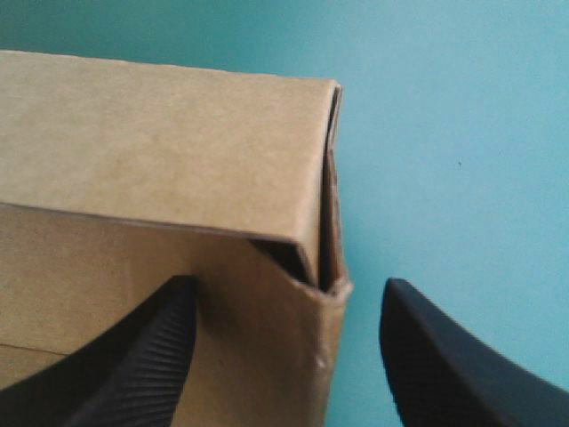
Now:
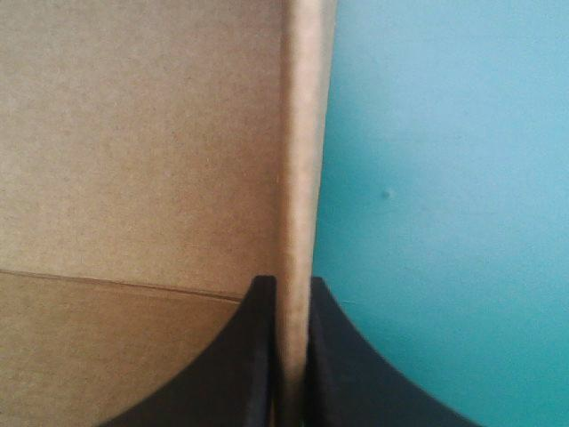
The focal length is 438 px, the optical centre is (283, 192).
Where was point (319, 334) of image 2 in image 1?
on the gripper
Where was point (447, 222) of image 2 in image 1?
out of view
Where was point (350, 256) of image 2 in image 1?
out of view
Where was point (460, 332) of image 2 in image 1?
out of view
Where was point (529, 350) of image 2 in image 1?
out of view
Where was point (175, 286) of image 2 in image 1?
out of view
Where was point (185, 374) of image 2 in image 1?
on the gripper
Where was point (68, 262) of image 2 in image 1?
out of view
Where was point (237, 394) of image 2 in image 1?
on the gripper
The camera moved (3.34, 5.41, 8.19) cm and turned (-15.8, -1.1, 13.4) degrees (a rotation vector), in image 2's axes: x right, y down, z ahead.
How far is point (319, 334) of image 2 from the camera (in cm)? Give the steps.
Match in image 1: it moves with the camera, so can't triangulate
Depth ≈ 8.8 cm
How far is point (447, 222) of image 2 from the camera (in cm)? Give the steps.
Match in image 1: out of view, so can't triangulate
Depth ≈ 19.2 cm
